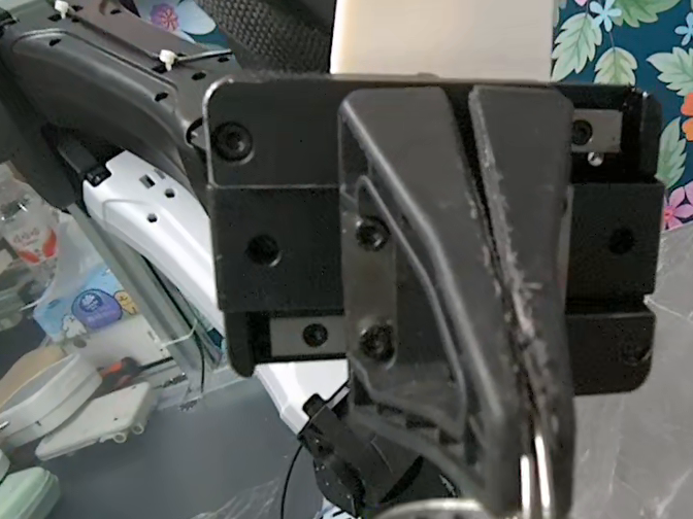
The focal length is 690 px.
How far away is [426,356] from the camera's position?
13.1 centimetres

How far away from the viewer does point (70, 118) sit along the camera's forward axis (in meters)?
0.42

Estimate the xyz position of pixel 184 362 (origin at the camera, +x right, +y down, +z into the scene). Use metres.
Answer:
(-0.165, 0.107, 0.842)

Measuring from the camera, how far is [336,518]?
22.81 inches

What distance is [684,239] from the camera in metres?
0.65

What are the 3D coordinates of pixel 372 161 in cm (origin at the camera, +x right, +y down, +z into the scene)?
(0.6, -1.5, 11.8)

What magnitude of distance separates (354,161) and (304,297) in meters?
0.04

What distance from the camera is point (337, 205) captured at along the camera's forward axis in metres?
0.16

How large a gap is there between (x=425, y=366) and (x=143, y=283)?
70.2cm

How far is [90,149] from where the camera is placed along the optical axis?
460 mm

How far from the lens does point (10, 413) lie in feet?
2.69

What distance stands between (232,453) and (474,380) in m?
0.65

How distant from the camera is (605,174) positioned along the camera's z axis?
6.28 inches

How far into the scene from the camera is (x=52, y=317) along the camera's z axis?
2.919 feet

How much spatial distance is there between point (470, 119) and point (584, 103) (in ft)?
0.14

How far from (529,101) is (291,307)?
72 mm

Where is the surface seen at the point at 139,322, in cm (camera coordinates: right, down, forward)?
(-22.1, 6.8, 88.3)
